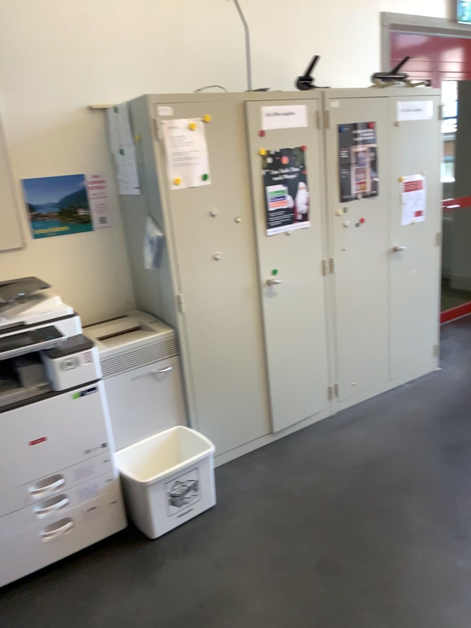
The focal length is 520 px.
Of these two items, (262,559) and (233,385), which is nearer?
(262,559)

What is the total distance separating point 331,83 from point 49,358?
8.36 ft

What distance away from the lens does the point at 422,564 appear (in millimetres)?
2029

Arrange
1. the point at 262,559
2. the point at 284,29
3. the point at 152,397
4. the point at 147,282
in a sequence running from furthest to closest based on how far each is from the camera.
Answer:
the point at 284,29, the point at 147,282, the point at 152,397, the point at 262,559

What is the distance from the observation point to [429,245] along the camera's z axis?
3.45 metres

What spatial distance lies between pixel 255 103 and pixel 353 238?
1.01 m

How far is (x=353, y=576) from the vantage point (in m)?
2.01

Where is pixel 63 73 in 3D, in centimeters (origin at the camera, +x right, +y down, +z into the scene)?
(-83, -113, 252)

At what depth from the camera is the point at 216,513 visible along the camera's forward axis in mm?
2457

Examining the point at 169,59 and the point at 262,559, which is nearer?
the point at 262,559

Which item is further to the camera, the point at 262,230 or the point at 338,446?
the point at 338,446

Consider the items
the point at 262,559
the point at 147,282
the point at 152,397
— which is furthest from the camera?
the point at 147,282

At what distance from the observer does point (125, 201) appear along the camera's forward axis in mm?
2770

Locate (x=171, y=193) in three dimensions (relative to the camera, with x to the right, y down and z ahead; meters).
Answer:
(-0.29, -0.52, 2.40)

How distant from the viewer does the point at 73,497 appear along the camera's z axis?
2.19 m

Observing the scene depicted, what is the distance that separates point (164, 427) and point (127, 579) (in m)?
0.73

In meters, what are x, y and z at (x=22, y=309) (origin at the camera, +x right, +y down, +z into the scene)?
(-0.88, 0.01, 2.15)

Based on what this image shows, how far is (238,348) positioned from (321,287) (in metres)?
0.63

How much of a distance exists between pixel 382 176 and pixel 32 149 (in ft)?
6.45

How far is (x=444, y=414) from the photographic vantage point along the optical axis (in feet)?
10.3

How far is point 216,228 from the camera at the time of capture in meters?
2.56

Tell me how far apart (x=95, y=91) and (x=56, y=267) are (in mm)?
913

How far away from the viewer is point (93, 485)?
2227 millimetres
